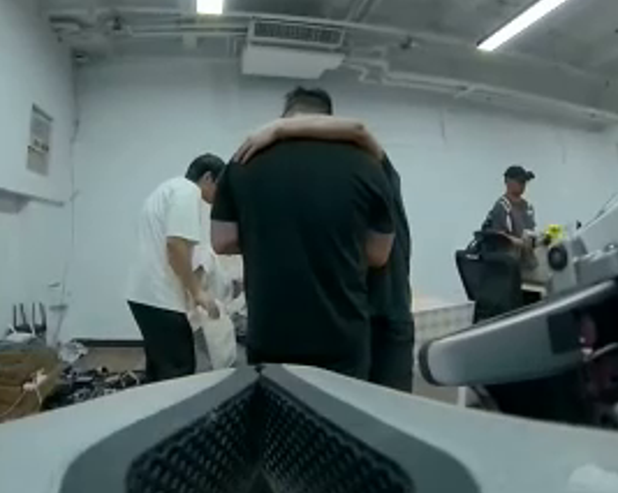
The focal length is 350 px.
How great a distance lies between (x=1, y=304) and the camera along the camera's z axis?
6.758 feet

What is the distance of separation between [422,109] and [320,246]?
3838 millimetres

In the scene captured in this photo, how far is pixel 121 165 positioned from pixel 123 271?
1.099 metres

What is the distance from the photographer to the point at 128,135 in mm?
3186

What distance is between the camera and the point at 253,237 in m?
0.986

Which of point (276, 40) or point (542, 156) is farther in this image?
point (542, 156)

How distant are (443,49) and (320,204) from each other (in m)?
3.862

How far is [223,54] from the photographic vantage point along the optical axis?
11.183ft

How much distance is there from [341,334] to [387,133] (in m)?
3.456

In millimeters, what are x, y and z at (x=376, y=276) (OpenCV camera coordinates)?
(219, 100, 1155)

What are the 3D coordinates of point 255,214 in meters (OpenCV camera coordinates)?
(-0.148, -0.090, 0.965)

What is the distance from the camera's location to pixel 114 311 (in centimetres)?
321.5

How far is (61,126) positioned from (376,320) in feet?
10.922

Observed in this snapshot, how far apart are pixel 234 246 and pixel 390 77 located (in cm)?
331.3

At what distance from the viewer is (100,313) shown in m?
3.172

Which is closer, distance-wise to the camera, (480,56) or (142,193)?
(142,193)

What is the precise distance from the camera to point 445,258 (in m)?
4.261

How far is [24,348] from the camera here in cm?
201.5

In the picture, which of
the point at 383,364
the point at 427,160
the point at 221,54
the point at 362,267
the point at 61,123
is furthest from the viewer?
the point at 427,160

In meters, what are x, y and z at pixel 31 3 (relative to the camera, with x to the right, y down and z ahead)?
(-2.140, -1.860, 1.808)

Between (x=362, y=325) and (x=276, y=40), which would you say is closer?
(x=362, y=325)

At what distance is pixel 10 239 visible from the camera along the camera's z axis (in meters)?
2.166

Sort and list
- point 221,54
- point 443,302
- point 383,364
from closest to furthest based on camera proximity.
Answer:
point 383,364, point 443,302, point 221,54
